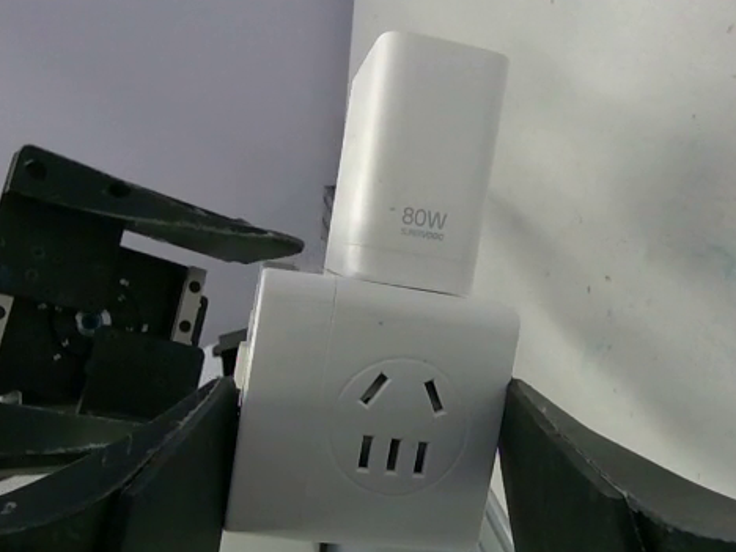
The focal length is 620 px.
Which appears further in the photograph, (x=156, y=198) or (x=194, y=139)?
(x=194, y=139)

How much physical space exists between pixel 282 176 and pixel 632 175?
561 millimetres

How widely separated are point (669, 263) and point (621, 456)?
7.01 inches

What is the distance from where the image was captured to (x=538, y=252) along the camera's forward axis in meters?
0.34

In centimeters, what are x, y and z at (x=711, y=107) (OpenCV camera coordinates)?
(12.4, -6.1, 22.5)

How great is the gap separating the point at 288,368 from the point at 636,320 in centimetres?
19.2

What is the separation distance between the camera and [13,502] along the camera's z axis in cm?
7.3

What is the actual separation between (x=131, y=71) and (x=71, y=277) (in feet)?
1.56

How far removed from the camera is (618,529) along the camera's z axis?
0.07 metres

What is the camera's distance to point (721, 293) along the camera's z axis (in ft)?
0.73

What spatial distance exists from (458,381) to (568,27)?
0.779ft

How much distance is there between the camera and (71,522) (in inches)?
2.55

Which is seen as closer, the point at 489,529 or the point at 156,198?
the point at 156,198

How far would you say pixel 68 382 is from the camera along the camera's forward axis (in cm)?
26.9

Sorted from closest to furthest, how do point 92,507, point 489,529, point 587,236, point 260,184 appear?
point 92,507 < point 587,236 < point 489,529 < point 260,184

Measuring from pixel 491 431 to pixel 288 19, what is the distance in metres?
0.64

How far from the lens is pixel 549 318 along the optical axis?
1.086ft

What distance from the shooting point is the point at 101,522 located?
72 millimetres

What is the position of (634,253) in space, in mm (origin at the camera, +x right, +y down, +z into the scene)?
(115, -9, 266)

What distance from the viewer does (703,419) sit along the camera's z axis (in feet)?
0.76

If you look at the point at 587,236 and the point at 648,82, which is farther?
the point at 587,236

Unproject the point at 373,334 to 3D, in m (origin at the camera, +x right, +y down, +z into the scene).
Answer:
(0.001, 0.012, 0.130)

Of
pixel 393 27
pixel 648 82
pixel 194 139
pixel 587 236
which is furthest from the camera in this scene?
pixel 194 139
